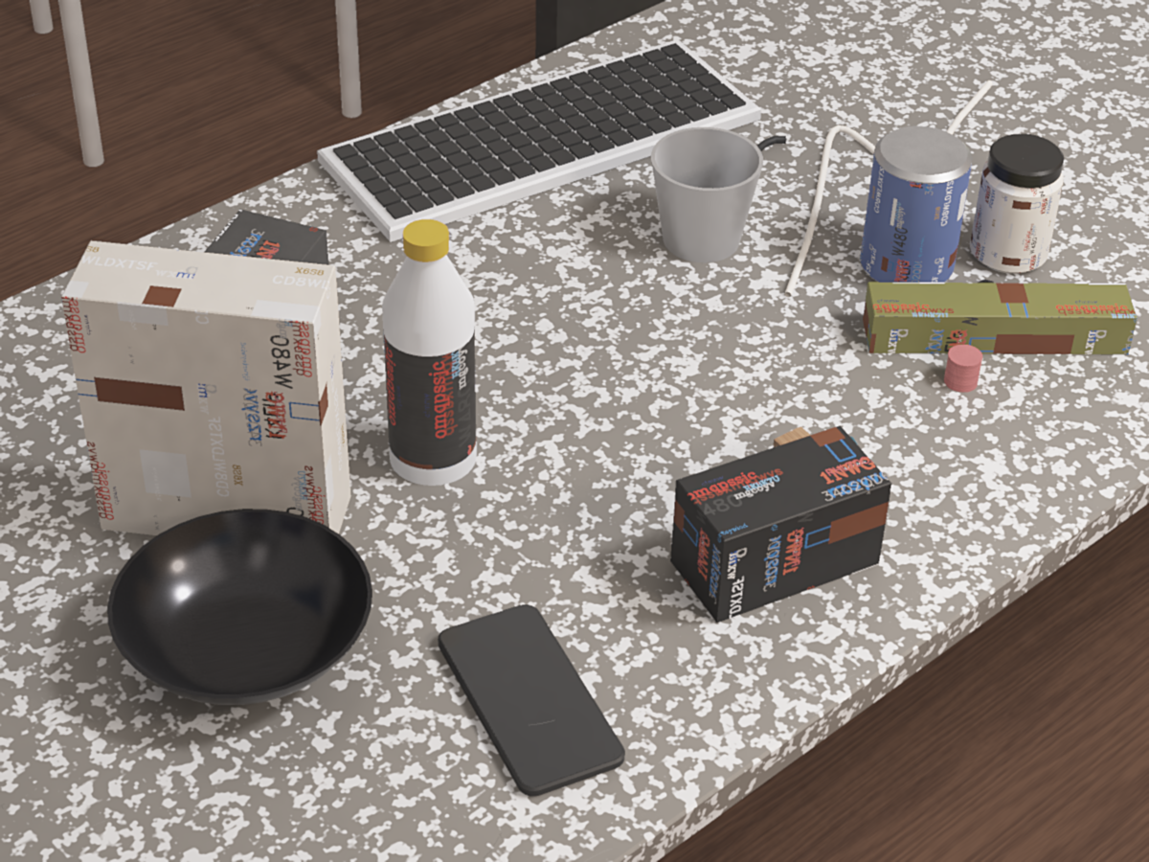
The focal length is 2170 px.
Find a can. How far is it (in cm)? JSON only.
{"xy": [915, 206], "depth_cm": 163.3}
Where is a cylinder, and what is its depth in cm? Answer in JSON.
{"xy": [962, 368], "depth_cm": 158.6}
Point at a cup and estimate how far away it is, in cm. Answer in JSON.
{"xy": [702, 211], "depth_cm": 166.9}
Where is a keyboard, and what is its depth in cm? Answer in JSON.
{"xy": [532, 138], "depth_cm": 181.1}
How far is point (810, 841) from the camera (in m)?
2.19
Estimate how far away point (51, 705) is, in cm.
135.6
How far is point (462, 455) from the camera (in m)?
1.51
